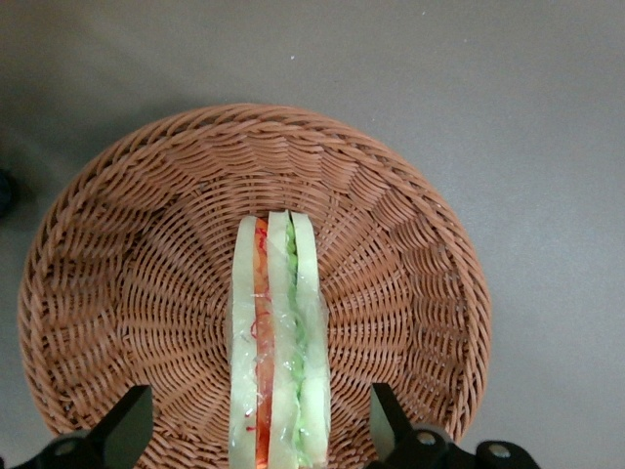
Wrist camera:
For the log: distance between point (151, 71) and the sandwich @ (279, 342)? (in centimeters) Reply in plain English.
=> That's roughly 20.5 cm.
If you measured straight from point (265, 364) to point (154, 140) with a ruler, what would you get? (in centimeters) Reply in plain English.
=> approx 14.3 cm
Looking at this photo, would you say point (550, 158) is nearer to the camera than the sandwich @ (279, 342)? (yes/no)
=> No.
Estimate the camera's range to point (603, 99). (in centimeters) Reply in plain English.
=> I'd say 26.7 cm.
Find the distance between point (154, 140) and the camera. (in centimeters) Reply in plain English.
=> 21.9 cm, roughly.
